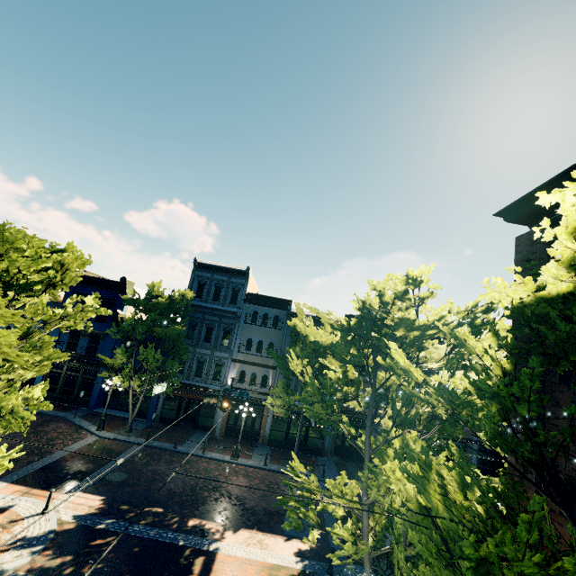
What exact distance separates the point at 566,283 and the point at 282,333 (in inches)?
918

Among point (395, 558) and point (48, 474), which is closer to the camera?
point (395, 558)

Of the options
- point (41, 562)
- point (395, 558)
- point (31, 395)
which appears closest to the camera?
point (395, 558)

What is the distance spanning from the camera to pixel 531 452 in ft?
12.4

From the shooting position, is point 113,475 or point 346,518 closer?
point 346,518

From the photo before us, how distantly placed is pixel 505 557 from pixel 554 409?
6147 millimetres

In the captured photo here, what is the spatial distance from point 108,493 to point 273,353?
1224 centimetres

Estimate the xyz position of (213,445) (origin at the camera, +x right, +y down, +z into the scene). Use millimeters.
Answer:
(-5128, 10909, 19891)

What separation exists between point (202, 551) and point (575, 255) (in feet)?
48.8

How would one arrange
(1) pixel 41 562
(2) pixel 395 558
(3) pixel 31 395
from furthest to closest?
1. (1) pixel 41 562
2. (3) pixel 31 395
3. (2) pixel 395 558

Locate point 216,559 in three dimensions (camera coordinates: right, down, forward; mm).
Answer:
(-2727, 10342, 10977)

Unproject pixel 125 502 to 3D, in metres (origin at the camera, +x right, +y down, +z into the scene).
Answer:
(-7.51, 9.92, 13.31)

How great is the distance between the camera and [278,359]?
21969mm

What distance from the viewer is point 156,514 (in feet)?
42.3

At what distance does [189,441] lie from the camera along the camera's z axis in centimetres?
1989

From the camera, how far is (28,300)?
7625mm

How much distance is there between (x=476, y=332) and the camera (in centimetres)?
855

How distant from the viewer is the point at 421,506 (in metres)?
3.82

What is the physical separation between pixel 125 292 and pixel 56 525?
18.0 m

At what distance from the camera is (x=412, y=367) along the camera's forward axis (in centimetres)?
384

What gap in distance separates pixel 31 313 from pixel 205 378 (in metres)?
18.2

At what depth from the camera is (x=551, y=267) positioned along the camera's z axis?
3264mm

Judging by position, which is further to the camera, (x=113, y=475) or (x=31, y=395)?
(x=113, y=475)
